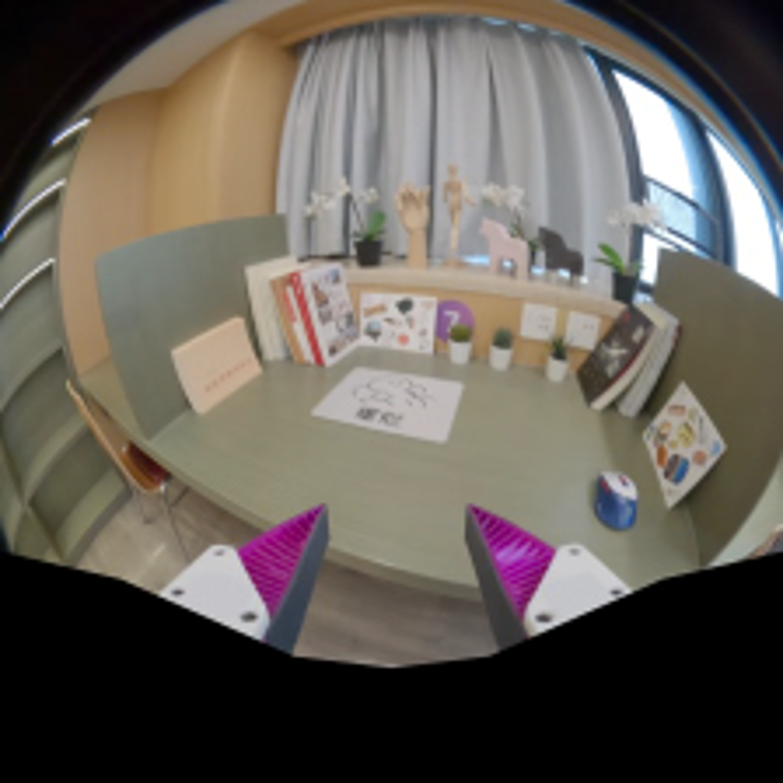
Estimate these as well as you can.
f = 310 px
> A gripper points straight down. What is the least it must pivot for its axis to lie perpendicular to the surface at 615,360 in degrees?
64
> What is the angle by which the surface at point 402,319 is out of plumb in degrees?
9
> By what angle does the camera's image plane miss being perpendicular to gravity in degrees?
59
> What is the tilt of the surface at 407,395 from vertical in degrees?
89
